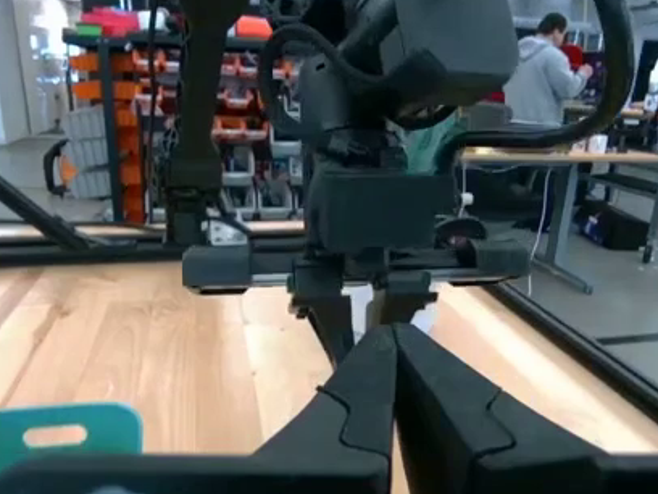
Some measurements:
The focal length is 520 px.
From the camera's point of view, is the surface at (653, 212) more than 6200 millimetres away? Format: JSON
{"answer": false}

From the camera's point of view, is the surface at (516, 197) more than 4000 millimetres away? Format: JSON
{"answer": false}

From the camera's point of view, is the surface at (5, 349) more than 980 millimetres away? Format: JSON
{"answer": false}

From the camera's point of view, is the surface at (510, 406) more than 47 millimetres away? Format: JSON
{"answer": true}

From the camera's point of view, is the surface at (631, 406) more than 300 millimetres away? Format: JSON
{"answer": true}

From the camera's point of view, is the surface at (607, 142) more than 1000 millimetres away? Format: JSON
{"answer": true}

